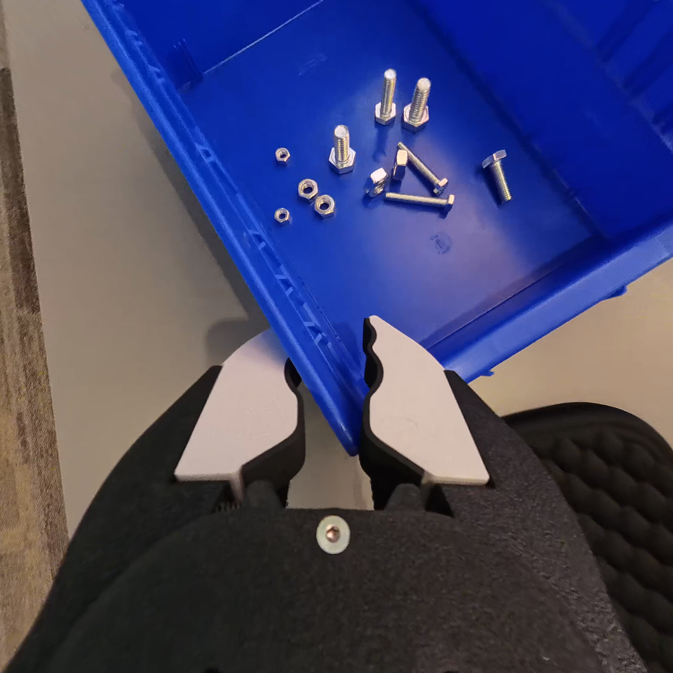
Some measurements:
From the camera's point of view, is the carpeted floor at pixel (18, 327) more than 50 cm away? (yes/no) yes
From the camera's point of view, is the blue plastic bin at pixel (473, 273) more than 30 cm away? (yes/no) no
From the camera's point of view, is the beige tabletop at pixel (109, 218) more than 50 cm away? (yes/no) no
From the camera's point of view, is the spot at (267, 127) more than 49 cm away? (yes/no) no
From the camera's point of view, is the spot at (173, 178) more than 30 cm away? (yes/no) no
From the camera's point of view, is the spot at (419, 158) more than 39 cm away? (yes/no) no
